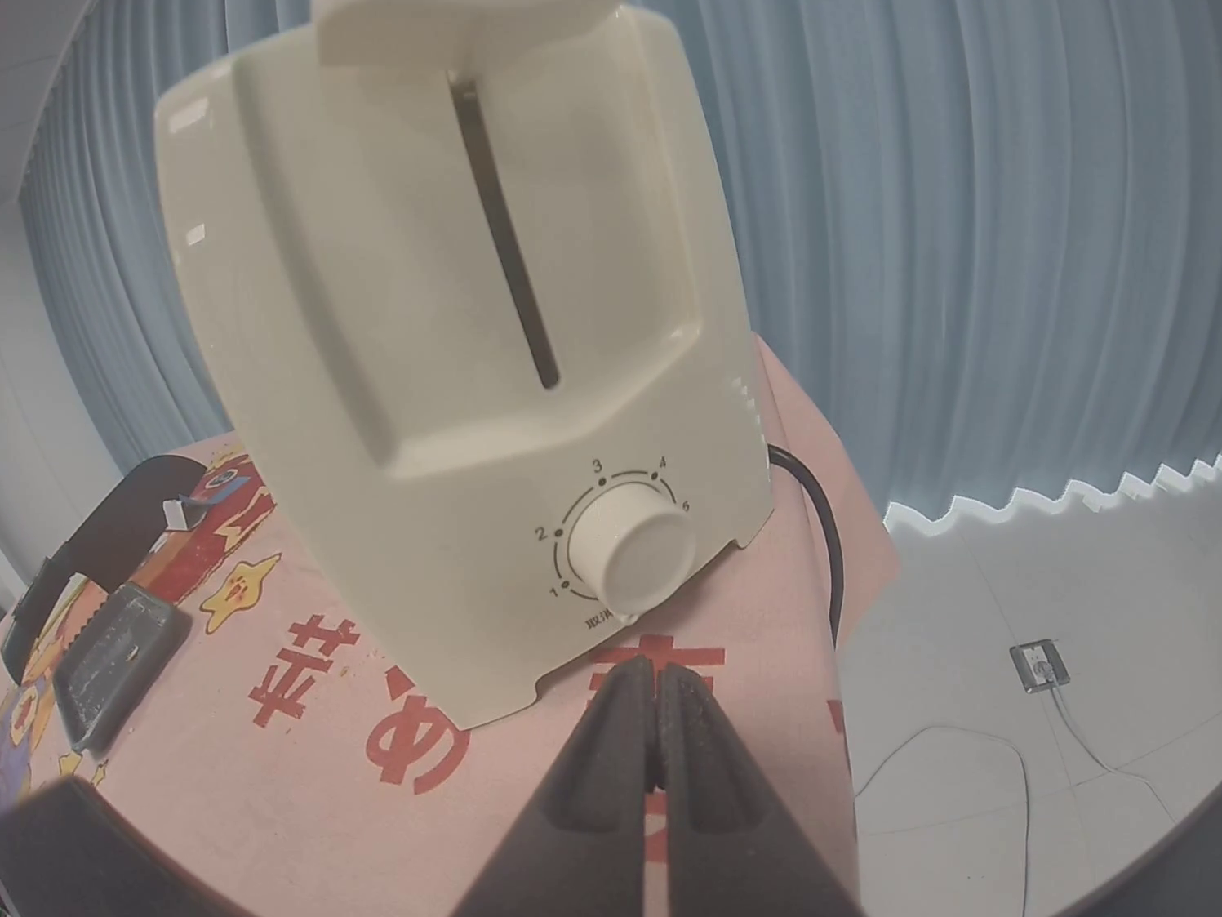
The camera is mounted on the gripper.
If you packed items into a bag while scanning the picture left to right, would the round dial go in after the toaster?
Yes
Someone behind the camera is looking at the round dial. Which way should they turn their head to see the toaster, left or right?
Left
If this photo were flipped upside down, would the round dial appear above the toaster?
Yes
